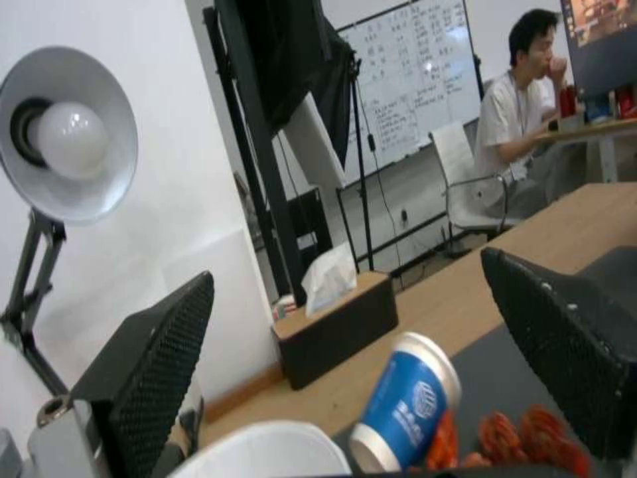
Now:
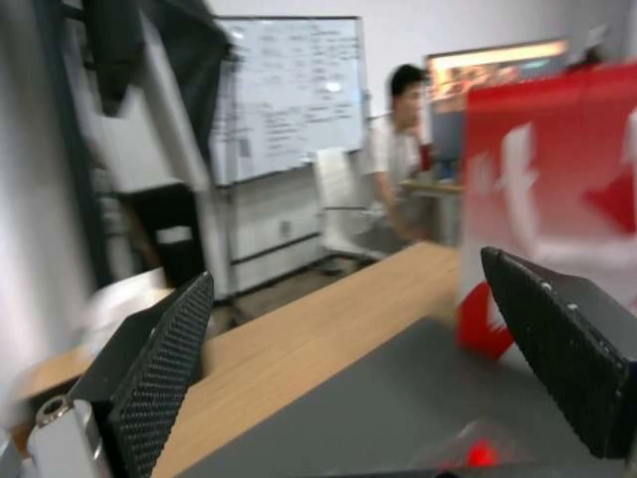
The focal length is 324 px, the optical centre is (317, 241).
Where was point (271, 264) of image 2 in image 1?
[394, 255]
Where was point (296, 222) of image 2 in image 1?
[414, 210]
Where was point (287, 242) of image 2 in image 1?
[408, 231]
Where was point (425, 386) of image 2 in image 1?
out of view
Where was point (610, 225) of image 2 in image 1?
out of view
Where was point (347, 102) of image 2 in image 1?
[456, 74]
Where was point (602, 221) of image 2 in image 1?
out of view
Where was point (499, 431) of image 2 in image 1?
out of view
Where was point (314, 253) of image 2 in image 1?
[435, 238]
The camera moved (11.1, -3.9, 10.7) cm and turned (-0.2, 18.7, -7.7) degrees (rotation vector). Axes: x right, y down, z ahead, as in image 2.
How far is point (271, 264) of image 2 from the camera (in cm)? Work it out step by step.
Match in image 1: (394, 255)
Lens distortion: small
Without the rotation = (394, 255) rotated by (0.2, -18.7, 7.7) degrees = (285, 256)
Shift in x = 285 - 271 = 14 px
Pixels from centre = 285 - 317 = -32 px
Depth = (focal length · move right - pixels from centre · move ahead) / shift = (324 · 11.1 - (-32) · 10.7) / 14 = (3596.4 - (-342.4)) / 14 = 3938.8 / 14 = 281.3 cm
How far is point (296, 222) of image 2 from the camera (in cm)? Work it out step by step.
Match in image 1: (414, 210)
Lens distortion: small, but non-square pixels can throw off triangulation
Depth ≈ 287.3 cm
